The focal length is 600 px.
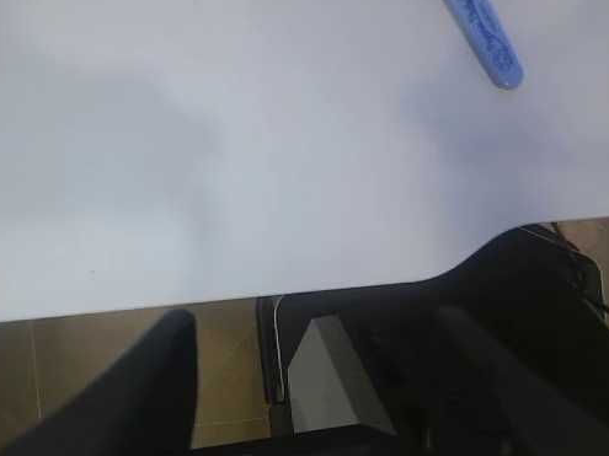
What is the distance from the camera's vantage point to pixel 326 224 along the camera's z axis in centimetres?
30.5

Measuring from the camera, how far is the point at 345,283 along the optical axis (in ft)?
1.019

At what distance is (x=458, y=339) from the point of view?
0.104 m

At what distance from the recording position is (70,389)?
969mm

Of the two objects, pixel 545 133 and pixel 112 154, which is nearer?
pixel 112 154

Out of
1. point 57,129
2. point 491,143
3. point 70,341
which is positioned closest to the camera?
point 57,129

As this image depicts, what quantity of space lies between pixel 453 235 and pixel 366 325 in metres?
0.428

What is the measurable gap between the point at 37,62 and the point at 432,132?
19.4 cm

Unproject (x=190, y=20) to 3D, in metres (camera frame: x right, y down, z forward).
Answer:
(-0.055, -0.100, 0.286)

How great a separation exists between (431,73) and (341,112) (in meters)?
0.050

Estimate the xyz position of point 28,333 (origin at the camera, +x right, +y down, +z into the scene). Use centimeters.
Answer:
(-42.4, 16.2, 94.9)

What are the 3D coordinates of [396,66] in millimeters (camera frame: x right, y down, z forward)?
(46, -81, 300)

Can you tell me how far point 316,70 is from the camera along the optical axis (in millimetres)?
296

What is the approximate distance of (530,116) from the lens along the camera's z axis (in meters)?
0.311

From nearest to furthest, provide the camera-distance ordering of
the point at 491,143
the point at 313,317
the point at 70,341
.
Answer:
the point at 491,143, the point at 313,317, the point at 70,341

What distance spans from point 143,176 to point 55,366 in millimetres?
776

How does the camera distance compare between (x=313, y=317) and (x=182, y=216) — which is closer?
(x=182, y=216)

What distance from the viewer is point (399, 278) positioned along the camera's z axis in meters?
0.313

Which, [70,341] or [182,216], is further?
[70,341]

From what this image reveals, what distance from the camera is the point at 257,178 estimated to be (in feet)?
0.979

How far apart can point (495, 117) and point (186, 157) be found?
0.518 feet

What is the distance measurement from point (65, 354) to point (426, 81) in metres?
0.833

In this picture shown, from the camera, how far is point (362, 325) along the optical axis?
0.729 metres
